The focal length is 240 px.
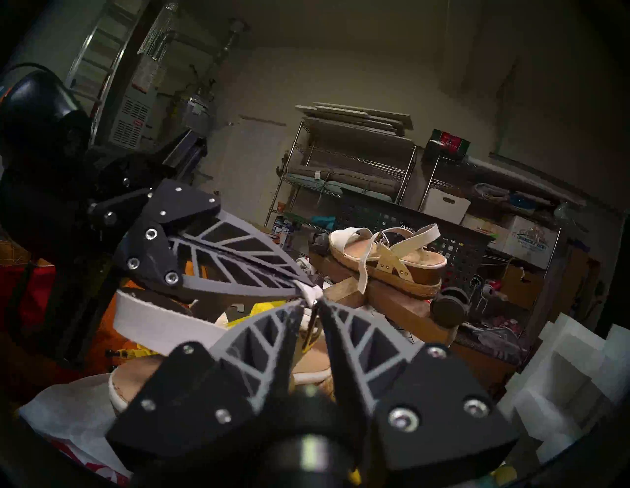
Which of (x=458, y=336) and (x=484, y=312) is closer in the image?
(x=458, y=336)

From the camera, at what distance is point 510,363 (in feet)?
4.138

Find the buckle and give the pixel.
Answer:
(311, 327)

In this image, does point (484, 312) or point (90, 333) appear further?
point (484, 312)

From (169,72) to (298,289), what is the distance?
4.014 m

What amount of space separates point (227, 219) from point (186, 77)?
414.3cm

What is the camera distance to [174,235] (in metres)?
0.113

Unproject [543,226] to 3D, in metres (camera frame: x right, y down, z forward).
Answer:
(1.870, -0.088, 1.621)

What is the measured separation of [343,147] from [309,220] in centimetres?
91.8

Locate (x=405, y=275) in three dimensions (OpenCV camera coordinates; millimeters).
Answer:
(145, 58, 363)

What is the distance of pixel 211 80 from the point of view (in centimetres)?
323.3

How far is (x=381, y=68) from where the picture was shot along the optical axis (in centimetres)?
254.9

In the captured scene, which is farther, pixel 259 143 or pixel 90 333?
pixel 259 143

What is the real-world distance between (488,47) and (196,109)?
3512mm

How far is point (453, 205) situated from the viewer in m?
1.861

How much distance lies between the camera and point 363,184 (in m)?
2.293

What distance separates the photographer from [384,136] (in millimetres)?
2146

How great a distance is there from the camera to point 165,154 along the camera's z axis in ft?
0.431
